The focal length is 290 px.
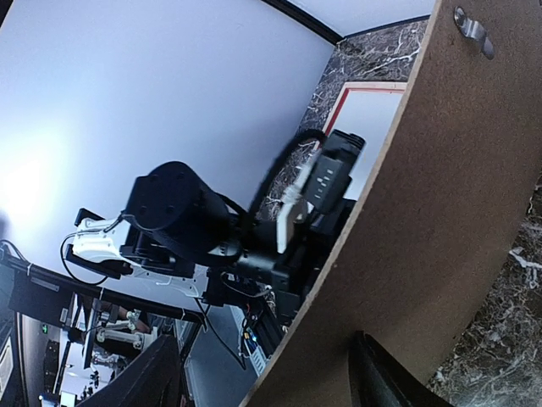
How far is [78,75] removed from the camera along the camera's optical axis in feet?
1.970

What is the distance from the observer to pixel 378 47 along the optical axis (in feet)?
1.850

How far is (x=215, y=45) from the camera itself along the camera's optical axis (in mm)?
699

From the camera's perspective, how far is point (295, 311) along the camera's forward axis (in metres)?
0.183

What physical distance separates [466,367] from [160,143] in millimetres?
789

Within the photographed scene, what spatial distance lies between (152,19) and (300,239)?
0.727 m

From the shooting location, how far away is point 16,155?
592 millimetres

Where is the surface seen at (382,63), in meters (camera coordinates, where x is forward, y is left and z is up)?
(0.539, -0.256, 0.303)

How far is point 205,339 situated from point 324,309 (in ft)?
3.007

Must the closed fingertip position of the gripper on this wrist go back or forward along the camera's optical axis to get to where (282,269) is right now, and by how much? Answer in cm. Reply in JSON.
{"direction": "forward", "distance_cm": 9.9}

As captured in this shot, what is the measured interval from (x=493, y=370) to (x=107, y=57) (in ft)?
3.106

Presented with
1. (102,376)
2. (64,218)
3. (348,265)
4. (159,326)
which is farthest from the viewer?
(102,376)

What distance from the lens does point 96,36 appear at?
58.4cm

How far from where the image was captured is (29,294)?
2.394 feet

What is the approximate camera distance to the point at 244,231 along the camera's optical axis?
0.241m

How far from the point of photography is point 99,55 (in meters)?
0.605

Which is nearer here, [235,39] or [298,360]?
[298,360]

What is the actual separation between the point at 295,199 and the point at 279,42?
72.3cm

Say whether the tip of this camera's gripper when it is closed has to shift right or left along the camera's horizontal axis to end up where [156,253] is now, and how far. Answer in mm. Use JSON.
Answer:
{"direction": "left", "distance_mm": 108}

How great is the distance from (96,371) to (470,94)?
3.367 metres

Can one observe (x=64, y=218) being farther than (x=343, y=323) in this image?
Yes

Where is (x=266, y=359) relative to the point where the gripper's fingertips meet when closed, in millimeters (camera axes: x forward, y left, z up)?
(465, -6, -277)

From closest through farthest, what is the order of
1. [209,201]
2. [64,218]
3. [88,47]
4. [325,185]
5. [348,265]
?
[348,265], [325,185], [209,201], [88,47], [64,218]

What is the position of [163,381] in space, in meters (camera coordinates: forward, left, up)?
(0.079, 0.032, -0.058)

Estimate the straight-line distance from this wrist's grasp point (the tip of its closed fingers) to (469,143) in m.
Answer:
0.113

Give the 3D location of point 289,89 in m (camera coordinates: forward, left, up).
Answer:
(0.802, -0.075, 0.334)

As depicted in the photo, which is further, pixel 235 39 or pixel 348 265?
pixel 235 39
